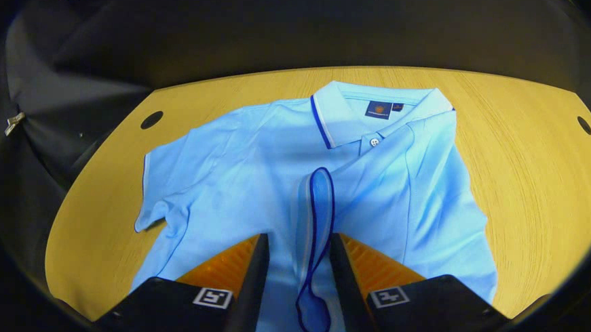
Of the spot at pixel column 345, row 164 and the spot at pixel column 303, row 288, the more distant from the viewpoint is the spot at pixel column 345, row 164.
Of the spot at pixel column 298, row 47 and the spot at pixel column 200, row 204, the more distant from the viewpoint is the spot at pixel column 298, row 47.
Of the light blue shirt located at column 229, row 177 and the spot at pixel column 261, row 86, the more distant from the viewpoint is the spot at pixel column 261, row 86.
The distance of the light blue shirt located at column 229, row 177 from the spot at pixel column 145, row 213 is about 4 inches.
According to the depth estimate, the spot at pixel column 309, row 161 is 8 inches from the camera.
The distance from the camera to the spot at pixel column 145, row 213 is 7 inches.
